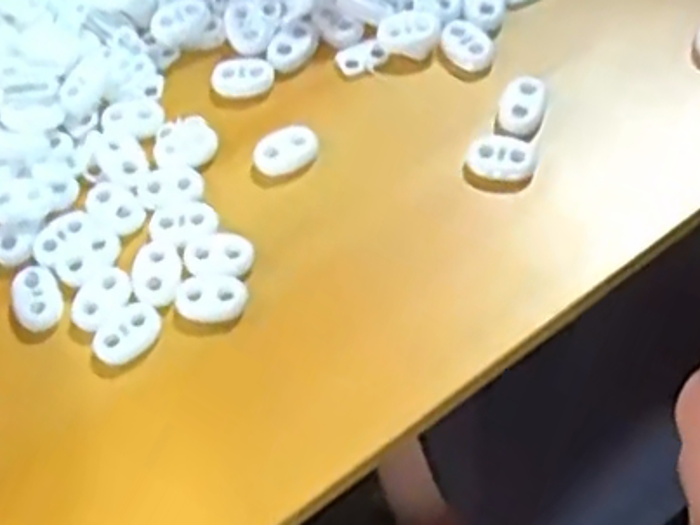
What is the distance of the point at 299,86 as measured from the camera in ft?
1.18

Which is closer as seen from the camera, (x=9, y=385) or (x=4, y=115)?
(x=9, y=385)

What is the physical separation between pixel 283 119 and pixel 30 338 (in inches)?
4.56

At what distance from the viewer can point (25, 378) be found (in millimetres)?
308

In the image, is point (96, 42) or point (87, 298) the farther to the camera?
point (96, 42)

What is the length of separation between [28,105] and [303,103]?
9.6cm

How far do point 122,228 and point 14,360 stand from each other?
5.5 cm

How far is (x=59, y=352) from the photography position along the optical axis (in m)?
0.31

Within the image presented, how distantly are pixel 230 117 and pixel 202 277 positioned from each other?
0.226 feet

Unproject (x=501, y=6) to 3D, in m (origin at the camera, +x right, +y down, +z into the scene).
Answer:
(0.055, -0.093, 0.365)

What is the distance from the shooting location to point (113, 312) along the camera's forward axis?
312 millimetres

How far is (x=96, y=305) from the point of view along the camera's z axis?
31.4cm

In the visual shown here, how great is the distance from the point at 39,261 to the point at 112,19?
0.10 metres

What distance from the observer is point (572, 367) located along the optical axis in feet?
1.50

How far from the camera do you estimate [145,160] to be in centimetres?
34.3

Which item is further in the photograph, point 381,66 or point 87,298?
point 381,66

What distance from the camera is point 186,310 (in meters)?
0.31

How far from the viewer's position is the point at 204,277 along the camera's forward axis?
0.32 meters

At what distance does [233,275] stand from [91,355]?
51 mm

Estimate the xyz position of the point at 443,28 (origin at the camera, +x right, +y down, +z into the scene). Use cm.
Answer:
(3.4, -8.4, 36.0)

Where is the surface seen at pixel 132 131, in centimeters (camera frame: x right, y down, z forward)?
(-7.6, -4.6, 34.8)
